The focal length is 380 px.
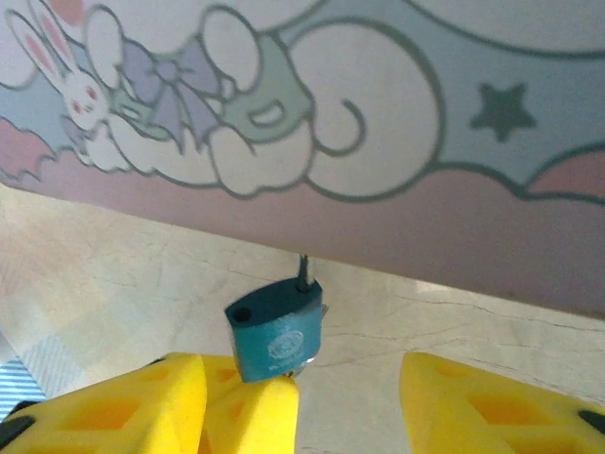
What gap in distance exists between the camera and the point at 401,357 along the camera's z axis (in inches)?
6.26

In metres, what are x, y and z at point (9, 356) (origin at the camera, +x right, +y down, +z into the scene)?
(-0.453, 0.201, 0.577)

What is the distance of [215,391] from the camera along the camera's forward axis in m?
0.110

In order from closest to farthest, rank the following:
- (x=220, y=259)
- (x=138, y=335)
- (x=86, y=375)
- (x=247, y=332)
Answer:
1. (x=247, y=332)
2. (x=220, y=259)
3. (x=138, y=335)
4. (x=86, y=375)

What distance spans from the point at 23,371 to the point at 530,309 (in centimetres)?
71.7

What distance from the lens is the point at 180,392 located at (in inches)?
2.96

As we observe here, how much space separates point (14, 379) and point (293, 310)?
0.687 meters

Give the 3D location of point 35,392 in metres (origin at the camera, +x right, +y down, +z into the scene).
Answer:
(-0.423, 0.263, 0.592)

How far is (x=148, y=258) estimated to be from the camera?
22.9cm

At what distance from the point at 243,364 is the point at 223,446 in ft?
0.073

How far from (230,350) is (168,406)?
164mm

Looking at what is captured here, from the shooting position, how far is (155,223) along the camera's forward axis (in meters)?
0.209

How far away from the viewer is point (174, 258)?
21.4 cm

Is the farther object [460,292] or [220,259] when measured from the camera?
[220,259]

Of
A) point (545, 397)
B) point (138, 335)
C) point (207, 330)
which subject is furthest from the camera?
point (138, 335)

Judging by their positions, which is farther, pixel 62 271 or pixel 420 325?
pixel 62 271

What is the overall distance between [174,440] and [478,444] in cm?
5.4

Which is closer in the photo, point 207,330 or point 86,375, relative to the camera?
point 207,330

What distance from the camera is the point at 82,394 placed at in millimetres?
70

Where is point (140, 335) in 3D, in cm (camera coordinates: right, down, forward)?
(-12.2, 8.1, 28.4)

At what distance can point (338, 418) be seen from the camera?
0.200 metres

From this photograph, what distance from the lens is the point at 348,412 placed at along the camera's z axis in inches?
7.59

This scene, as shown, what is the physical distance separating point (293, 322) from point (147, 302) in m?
0.191
